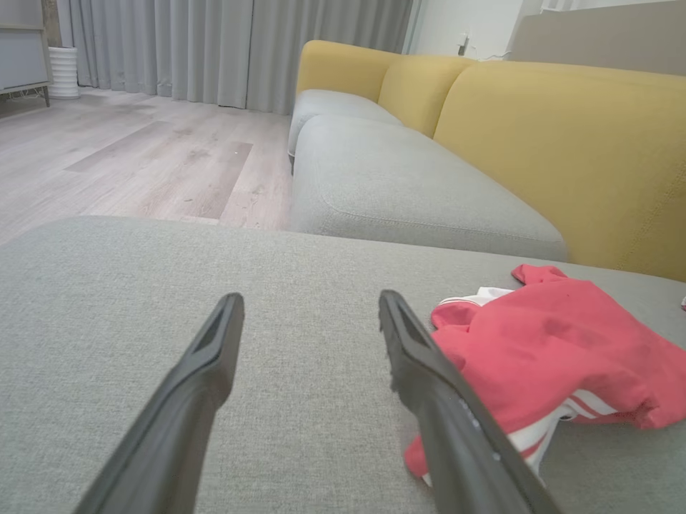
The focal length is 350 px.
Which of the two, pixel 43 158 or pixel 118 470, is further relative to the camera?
pixel 43 158

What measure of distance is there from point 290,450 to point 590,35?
167.8cm

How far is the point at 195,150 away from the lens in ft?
6.49

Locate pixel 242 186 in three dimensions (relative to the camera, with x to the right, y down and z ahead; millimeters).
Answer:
(-471, -330, 1615)

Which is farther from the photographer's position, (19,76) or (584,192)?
(19,76)

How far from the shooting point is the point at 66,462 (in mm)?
167

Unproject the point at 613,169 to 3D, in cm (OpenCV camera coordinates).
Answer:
(55.6, -18.0, 76.3)

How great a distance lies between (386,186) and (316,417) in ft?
1.99

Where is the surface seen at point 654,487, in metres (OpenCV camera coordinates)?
(0.206, 0.153, 0.230)

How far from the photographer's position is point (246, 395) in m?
0.23

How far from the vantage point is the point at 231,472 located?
0.601 feet

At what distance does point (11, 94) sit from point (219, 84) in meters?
1.71

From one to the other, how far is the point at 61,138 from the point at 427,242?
6.842 ft

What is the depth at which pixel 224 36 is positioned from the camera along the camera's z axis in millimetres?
3207

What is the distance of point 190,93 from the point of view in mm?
3379

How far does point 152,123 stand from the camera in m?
2.37

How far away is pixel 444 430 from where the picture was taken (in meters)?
0.07

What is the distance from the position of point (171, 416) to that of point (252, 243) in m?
0.37

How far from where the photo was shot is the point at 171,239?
15.45 inches

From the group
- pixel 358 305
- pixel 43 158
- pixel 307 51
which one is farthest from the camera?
pixel 307 51

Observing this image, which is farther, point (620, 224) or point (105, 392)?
point (620, 224)

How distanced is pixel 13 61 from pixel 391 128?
233.8 centimetres

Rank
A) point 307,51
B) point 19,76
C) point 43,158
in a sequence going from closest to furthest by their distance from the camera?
1. point 43,158
2. point 19,76
3. point 307,51
